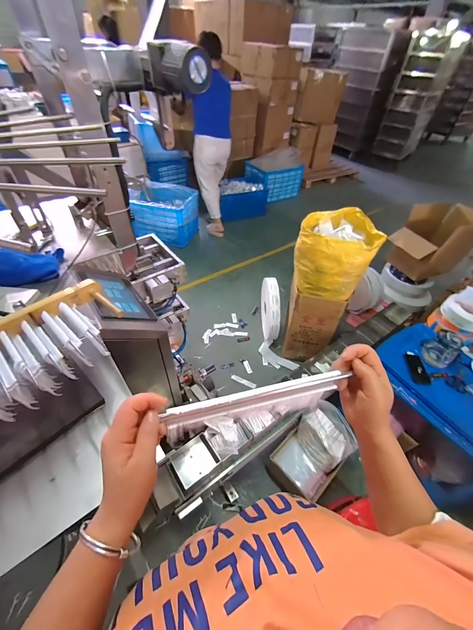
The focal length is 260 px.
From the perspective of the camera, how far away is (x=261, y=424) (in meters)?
1.07

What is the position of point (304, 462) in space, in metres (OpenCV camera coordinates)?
(0.322, 0.701, 1.252)

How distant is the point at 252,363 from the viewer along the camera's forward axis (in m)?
1.69

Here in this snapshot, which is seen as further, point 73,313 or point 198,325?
point 198,325

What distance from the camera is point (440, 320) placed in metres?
1.39

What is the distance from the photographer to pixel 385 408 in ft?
1.09

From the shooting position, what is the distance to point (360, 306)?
78.83 inches

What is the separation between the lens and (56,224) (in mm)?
814

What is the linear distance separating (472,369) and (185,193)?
2.59 m

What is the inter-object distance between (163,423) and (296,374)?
1.09m

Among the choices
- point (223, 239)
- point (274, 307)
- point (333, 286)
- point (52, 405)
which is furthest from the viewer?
point (223, 239)

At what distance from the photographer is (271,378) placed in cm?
167.2

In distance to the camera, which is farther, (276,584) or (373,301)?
(373,301)

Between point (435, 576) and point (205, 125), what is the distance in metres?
2.69

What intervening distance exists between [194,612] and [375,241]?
1.41m

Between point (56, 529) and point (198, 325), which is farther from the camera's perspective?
point (198, 325)

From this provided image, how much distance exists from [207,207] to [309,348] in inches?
70.93

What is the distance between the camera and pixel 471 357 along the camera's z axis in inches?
51.55

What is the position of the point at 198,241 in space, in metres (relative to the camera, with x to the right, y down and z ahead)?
(-0.370, -0.722, 2.574)

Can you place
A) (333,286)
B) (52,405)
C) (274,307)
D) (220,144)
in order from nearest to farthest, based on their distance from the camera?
(52,405) < (333,286) < (274,307) < (220,144)

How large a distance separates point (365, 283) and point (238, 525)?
6.290 ft

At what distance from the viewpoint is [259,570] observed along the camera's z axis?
219mm

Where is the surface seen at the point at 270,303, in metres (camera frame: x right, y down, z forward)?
(0.201, -0.069, 1.563)
